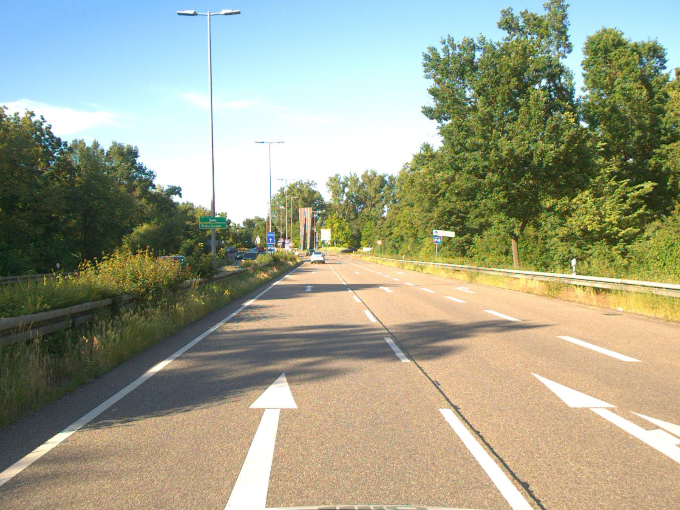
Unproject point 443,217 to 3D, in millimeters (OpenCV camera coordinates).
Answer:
(9760, -3349, 64847)

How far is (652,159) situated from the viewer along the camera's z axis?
41164mm

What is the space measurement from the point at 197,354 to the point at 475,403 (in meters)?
4.73

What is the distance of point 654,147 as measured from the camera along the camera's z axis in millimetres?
47623

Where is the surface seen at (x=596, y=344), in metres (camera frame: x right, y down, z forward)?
(4.40, 1.45, 11.77)

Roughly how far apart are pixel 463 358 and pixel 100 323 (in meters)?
5.63

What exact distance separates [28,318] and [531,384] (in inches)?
242

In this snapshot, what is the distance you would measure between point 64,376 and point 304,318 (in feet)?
26.1

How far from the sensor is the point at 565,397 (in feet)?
24.2

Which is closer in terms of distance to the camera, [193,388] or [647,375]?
[193,388]

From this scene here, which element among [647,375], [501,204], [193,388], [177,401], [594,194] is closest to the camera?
[177,401]

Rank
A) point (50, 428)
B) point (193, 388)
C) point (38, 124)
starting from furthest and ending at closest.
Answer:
point (38, 124) > point (193, 388) > point (50, 428)

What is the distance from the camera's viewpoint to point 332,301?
21.5m

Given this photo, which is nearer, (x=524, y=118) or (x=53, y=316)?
(x=53, y=316)

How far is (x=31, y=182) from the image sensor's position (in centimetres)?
4358

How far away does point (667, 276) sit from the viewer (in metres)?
19.9

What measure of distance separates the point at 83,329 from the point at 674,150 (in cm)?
3727

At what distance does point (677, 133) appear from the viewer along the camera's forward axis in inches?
1711

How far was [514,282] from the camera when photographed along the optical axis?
2888cm

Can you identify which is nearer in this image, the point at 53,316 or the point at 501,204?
the point at 53,316

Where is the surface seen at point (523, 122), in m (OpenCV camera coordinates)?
(8.19, -5.62, 30.58)

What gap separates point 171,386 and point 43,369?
138cm

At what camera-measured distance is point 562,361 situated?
32.5 feet
